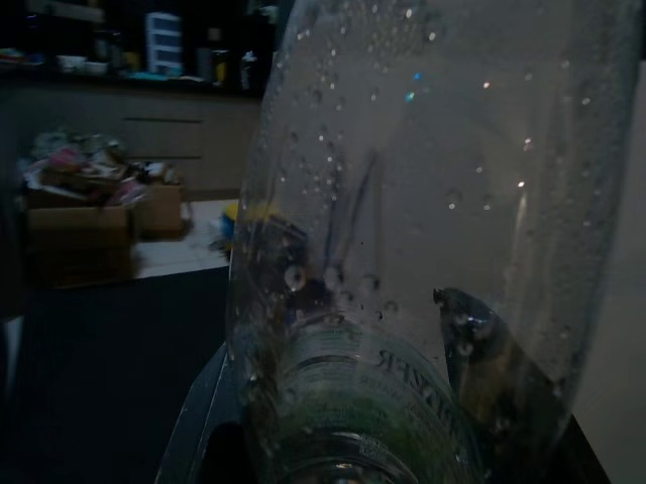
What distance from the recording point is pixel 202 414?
0.070m

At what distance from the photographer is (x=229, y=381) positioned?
7.7 centimetres
